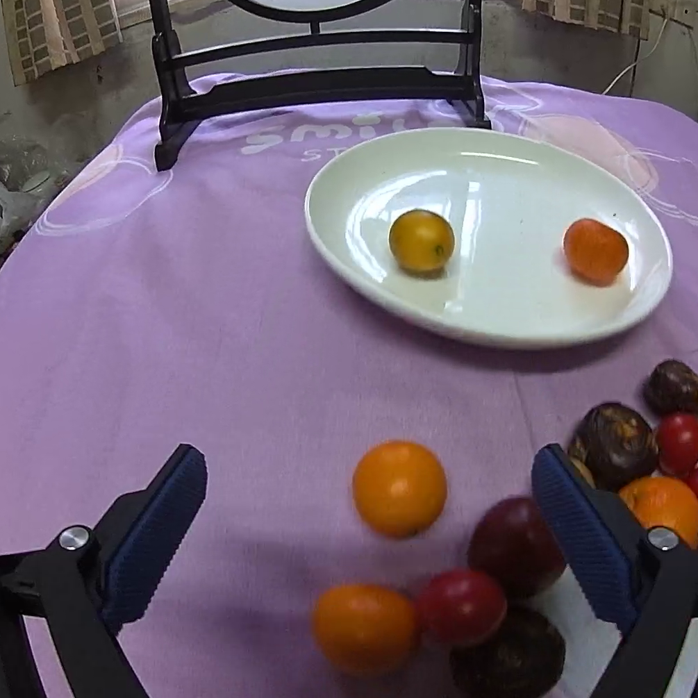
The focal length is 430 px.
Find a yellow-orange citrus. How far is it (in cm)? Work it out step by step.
Position in the image: (421, 242)
Edge pixels: (389, 244), (454, 244)
Size in pixels = 454 - 389 = 65 px
Physical size ≈ 3.7 cm
Depth = focal length * physical size / size in pixels = 430 * 3.7 / 65 = 24.5 cm
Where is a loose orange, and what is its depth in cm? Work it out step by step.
Position in the image: (399, 489)
Edge pixels: (353, 504), (445, 474)
Size in pixels = sqrt((445 - 353)^2 + (504 - 474)^2) = 97 px
Physical size ≈ 3.6 cm
Depth = focal length * physical size / size in pixels = 430 * 3.6 / 97 = 16.0 cm
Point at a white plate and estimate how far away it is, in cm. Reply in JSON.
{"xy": [644, 301], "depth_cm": 20.7}
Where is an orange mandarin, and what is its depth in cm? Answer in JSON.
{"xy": [596, 250], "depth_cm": 22.9}
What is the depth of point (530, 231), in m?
0.288
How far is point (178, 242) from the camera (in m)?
0.290
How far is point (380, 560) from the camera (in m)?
0.156
